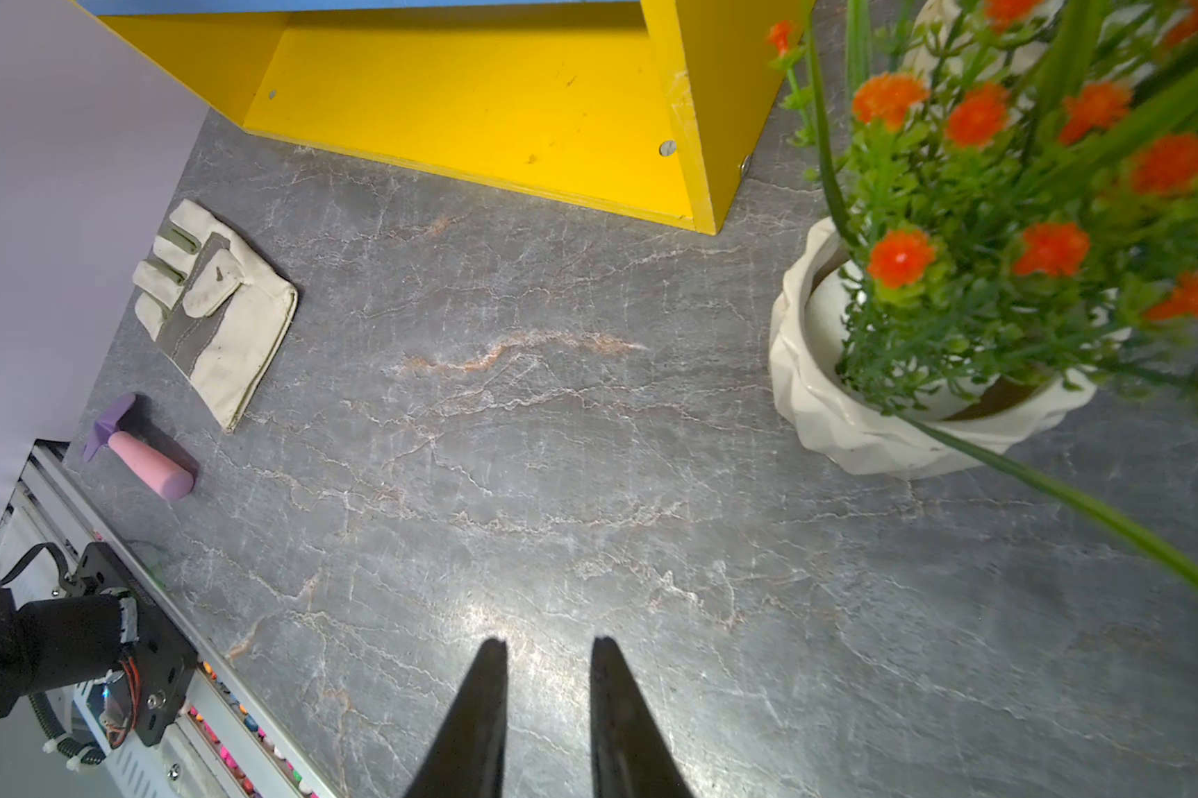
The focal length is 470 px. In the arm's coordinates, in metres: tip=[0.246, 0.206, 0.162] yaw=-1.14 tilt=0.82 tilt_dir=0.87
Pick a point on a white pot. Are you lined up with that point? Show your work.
White pot: at (870, 441)
Spot straight below the gripper: (675, 593)
Error right in the image ≈ 0.077 m
Error up in the image ≈ 0.054 m
Image right, in the arm's axes = (cos(yaw), sin(yaw)) = (cos(-1.14), sin(-1.14)) = (0.418, -0.909)
Image up, in the arm's axes = (-sin(yaw), cos(yaw)) = (0.909, 0.418)
Move = error right × image right + error up × image up = 0.077 × (0.418, -0.909) + 0.054 × (0.909, 0.418) = (0.081, -0.047) m
Target = tip + move = (0.246, 0.206) + (0.081, -0.047) = (0.327, 0.159) m
Length of the move = √(0.081² + (-0.047)²) = 0.094 m
Lined up (within 0.02 m)? 0.094 ≥ 0.02, so no
